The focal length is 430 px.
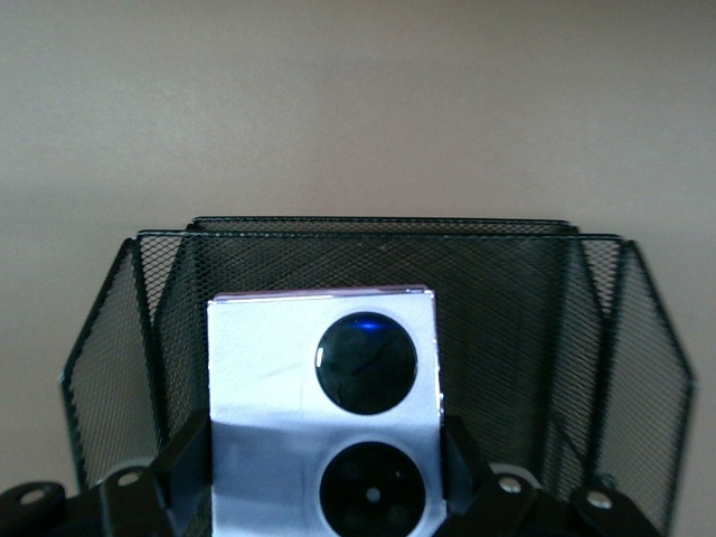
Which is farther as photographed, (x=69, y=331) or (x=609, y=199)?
(x=69, y=331)

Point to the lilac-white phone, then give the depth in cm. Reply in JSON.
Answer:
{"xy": [323, 393], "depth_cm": 13.8}

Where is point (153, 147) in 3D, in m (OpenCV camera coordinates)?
(-0.131, -0.078, 0.271)

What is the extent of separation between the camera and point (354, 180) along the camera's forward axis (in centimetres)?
27.4

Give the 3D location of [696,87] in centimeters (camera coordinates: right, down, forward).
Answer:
(20.4, -11.1, 26.1)

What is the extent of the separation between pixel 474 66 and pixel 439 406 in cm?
21.1

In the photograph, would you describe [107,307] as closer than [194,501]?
No

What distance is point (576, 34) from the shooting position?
25.5 centimetres

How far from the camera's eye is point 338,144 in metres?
0.27

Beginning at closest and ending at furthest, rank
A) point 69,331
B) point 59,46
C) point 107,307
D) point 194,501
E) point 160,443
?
1. point 194,501
2. point 107,307
3. point 160,443
4. point 59,46
5. point 69,331

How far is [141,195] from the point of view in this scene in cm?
27.8

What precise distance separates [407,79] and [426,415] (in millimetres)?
204

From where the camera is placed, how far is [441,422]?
0.14m

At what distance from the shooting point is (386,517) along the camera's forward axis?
13.3cm

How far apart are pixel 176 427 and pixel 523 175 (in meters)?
0.26

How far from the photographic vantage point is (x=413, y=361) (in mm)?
138

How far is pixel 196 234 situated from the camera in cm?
24.2

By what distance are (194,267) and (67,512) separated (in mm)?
189
